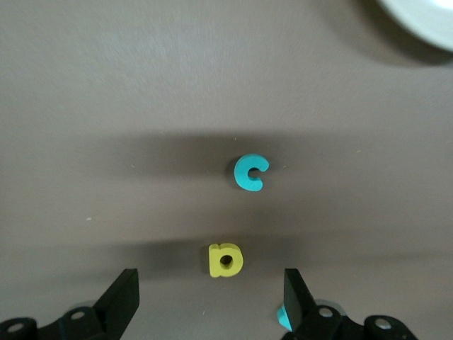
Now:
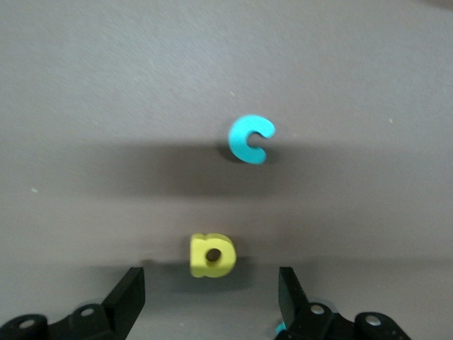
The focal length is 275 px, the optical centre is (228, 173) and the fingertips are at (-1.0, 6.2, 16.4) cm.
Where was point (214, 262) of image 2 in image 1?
[227, 264]
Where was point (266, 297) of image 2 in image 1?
[269, 284]
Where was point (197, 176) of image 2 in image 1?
[211, 201]
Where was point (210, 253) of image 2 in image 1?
[223, 258]
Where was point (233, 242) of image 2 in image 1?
[241, 249]
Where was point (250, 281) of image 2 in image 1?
[255, 271]
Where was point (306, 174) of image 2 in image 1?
[294, 196]
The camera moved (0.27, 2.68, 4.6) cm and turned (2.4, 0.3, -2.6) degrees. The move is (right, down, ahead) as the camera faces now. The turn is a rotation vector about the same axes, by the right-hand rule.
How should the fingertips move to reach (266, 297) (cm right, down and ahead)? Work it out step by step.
Same point in image 1: (269, 284)
Lens distortion: small
Without the rotation = (269, 284) rotated by (-2.4, -0.3, 2.6) degrees = (263, 299)
Parallax in x = 263 - 266 = -3 px, too small to triangulate
Depth ≈ 17.1 cm
Right of the camera = (x - centre x) * depth / focal length = (266 - 228) * 17.1 / 275 = 2.4 cm
Down from the camera = (y - centre y) * depth / focal length = (297 - 173) * 17.1 / 275 = 7.7 cm
From the fingertips = (right, down, depth) - fingertips = (2.4, 7.7, 17.1) - (-1.0, 6.2, 16.4) = (3.4, 1.5, 0.7) cm
If I closed now, would that point be between the fingertips? maybe
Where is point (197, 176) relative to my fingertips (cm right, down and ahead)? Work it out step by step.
Same point in image 1: (211, 201)
Lens distortion: small
Without the rotation = (211, 201) rotated by (-2.4, -0.3, 2.6) degrees = (208, 212)
Parallax in y = 212 - 176 = 36 px
Pixels from centre = 212 - 173 = 39 px
Depth = (focal length * move down - pixels from centre * move ahead) / parallax = (275 * 2.68 - 39 * 4.6) / 36 = (737 - 179.4) / 36 = 557.6 / 36 = 15.5 cm
Right of the camera = (x - centre x) * depth / focal length = (197 - 228) * 15.5 / 275 = -1.7 cm
Down from the camera = (y - centre y) * depth / focal length = (176 - 173) * 15.5 / 275 = 0.2 cm
From the fingertips = (right, down, depth) - fingertips = (-1.7, 0.2, 15.5) - (-1.0, 6.2, 16.4) = (-0.7, -6.0, -0.9) cm
If I closed now, would that point be between the fingertips? no
